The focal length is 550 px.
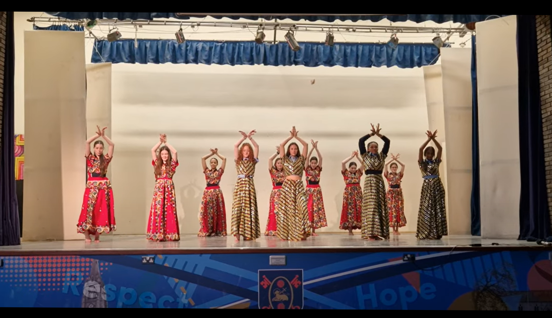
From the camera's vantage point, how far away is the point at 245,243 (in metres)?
6.83

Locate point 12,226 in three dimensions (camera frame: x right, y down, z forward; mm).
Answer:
(-3217, 825, 6750)

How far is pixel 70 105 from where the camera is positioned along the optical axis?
8.09 metres

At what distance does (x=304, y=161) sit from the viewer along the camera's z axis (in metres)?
7.02

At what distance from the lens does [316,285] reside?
17.3 ft

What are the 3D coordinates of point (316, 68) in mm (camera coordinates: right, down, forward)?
(739, -1673, 10180)

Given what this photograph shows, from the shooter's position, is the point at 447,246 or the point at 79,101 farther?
the point at 79,101

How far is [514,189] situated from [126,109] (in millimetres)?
6552

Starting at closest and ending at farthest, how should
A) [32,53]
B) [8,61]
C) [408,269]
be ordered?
[408,269] < [8,61] < [32,53]

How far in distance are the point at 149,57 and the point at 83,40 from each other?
1.38 meters

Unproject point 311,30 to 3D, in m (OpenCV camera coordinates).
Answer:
(0.58, -2.10, 9.07)

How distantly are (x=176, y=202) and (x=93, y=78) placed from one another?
8.50 feet

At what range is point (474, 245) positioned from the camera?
5.45m

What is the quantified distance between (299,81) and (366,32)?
1.46 meters

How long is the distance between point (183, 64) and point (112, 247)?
485cm

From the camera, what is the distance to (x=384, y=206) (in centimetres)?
713

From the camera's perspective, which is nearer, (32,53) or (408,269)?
(408,269)

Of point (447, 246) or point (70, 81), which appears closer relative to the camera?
point (447, 246)

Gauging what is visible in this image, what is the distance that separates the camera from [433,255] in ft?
17.6

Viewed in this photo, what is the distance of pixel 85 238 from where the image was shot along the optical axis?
7.84 meters

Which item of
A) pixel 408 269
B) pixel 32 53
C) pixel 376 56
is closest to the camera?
pixel 408 269

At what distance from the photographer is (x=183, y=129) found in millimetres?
9977

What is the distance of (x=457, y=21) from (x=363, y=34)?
397 cm
